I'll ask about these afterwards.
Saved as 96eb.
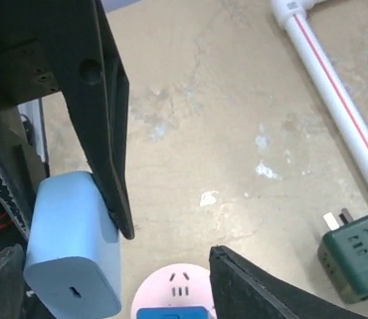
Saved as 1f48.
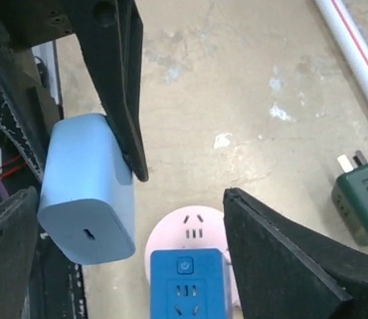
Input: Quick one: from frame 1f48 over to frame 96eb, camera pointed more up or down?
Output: Up.
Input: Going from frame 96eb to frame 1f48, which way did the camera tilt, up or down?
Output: Down.
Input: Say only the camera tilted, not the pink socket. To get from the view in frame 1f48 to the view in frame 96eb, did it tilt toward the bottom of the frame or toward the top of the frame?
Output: Toward the top of the frame.
